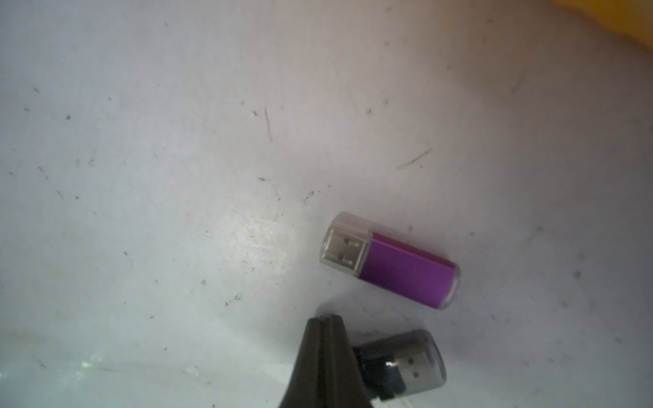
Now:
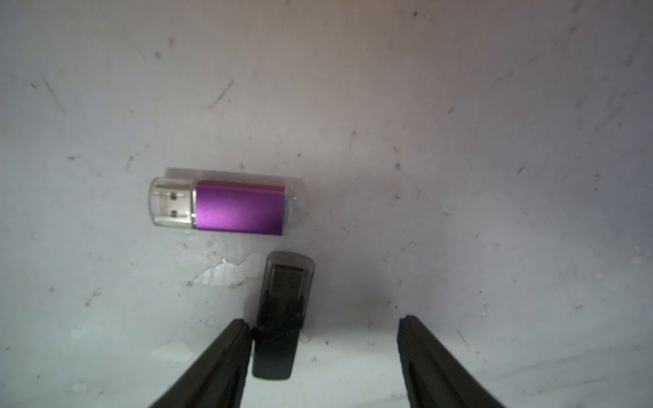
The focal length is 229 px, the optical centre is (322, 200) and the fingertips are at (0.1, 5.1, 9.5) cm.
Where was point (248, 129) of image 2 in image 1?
[429, 196]
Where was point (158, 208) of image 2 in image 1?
[329, 248]
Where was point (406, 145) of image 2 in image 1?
[594, 256]
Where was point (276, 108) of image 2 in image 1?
[465, 185]
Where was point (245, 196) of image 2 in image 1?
[415, 263]
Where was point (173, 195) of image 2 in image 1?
[346, 240]
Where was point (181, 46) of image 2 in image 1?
[393, 107]
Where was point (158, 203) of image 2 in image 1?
[331, 244]
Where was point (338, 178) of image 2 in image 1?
[505, 267]
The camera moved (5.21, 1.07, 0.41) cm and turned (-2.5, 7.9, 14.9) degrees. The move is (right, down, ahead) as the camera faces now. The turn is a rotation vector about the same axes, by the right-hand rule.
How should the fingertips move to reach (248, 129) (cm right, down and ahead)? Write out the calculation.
In image 1: (429, 196)
Lens distortion: small
Without the rotation = (429, 196) rotated by (2.5, -7.9, -14.9) degrees = (388, 164)
Shift in x = 388 - 248 = 140 px
Pixels from centre = 388 - 322 = 66 px
Depth = (focal length * move right - pixels from centre * move ahead) / shift = (229 * 5.21 - 66 * 0.41) / 140 = (1193.09 - 27.06) / 140 = 1166.03 / 140 = 8.3 cm
Right of the camera ≈ -2.7 cm
Down from the camera ≈ -2.4 cm
From the fingertips = (right, down, depth) - fingertips = (-2.7, -2.4, 8.3) - (0.1, 5.1, 9.5) = (-2.8, -7.5, -1.2) cm
Between the fingers? no
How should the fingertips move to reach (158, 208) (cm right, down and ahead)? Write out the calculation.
In image 1: (329, 248)
Lens distortion: small
Without the rotation = (329, 248) rotated by (2.5, -7.9, -14.9) degrees = (309, 239)
Shift in x = 309 - 158 = 151 px
Pixels from centre = 309 - 322 = -13 px
Depth = (focal length * move right - pixels from centre * move ahead) / shift = (229 * 5.21 - (-13) * 0.41) / 151 = (1193.09 - (-5.33)) / 151 = 1198.42 / 151 = 7.9 cm
Right of the camera = (x - centre x) * depth / focal length = (158 - 322) * 7.9 / 229 = -5.7 cm
Down from the camera = (y - centre y) * depth / focal length = (208 - 200) * 7.9 / 229 = 0.3 cm
From the fingertips = (right, down, depth) - fingertips = (-5.7, 0.3, 7.9) - (0.1, 5.1, 9.5) = (-5.8, -4.8, -1.6) cm
Between the fingers? no
